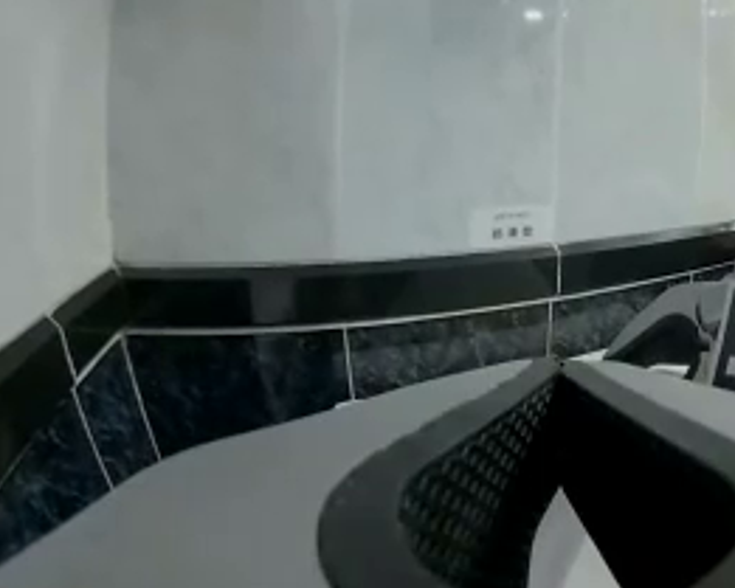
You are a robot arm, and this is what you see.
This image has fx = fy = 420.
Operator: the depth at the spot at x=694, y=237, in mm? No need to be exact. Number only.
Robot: 463
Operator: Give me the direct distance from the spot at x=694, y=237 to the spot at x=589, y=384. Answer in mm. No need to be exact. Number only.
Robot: 537
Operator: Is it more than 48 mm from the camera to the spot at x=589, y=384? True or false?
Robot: True.
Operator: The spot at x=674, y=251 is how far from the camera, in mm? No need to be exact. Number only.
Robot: 473
